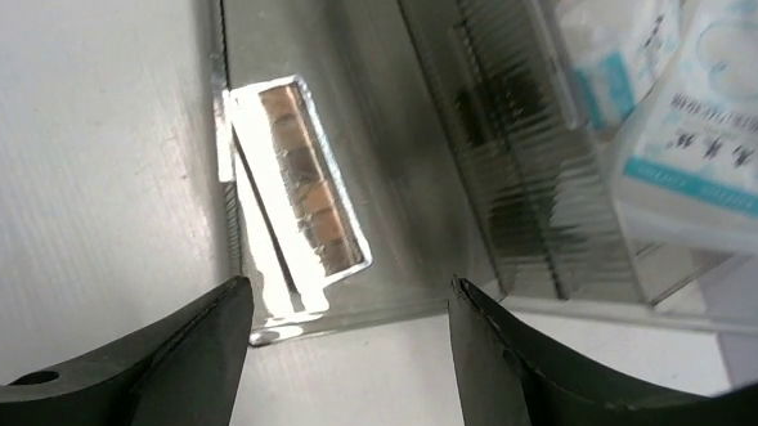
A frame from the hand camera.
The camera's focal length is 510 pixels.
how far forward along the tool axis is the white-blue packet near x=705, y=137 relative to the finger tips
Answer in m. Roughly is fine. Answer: 0.10 m
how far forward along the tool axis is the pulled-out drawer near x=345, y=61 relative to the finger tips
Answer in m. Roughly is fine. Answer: 0.23 m
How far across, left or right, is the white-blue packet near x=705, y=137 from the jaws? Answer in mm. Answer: Right: 163 mm
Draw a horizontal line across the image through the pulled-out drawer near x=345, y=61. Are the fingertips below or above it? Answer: Below
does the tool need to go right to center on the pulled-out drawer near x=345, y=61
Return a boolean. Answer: False
